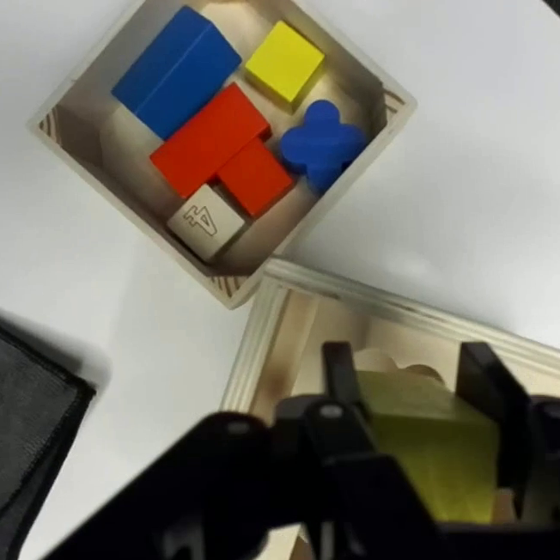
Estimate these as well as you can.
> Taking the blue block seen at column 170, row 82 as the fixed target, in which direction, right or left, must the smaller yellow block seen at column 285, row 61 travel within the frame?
left
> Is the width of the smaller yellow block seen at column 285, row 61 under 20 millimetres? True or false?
false
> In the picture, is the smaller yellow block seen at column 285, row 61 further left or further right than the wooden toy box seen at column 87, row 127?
right
